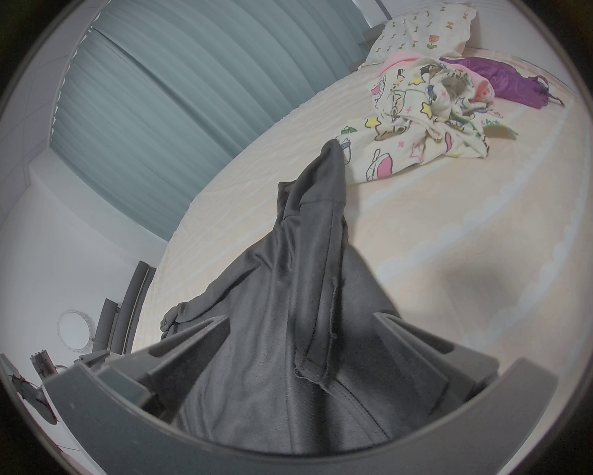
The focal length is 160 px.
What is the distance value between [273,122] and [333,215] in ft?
4.650

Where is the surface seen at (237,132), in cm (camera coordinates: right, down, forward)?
(-50.9, -91.4, 119.1)

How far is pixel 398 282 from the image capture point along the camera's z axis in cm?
10.8

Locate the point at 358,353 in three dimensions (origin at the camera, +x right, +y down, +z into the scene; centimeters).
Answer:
(4.4, 8.2, 9.5)

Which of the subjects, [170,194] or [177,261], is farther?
[170,194]

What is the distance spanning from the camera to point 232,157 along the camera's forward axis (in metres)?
1.356

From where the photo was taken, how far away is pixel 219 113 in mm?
1040

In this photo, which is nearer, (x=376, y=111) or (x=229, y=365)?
(x=229, y=365)

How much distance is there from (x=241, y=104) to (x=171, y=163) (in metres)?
0.916

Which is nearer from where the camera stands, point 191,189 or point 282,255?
point 282,255

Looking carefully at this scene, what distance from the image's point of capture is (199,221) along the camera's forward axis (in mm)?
619

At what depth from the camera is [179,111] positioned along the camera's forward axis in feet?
3.106

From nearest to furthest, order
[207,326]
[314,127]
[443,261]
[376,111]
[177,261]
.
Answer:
[207,326], [443,261], [376,111], [314,127], [177,261]

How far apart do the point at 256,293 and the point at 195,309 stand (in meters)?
0.160

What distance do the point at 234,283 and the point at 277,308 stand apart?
9.0 centimetres

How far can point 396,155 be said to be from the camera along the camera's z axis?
0.144 meters

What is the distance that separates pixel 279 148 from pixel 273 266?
0.436 metres

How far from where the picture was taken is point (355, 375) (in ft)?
0.284

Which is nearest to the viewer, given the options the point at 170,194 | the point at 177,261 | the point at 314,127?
the point at 314,127

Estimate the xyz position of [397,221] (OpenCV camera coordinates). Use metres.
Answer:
(0.094, -0.015, 0.133)

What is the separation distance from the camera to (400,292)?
104mm

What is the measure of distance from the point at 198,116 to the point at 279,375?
1671mm

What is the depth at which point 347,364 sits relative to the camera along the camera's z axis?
0.308 ft
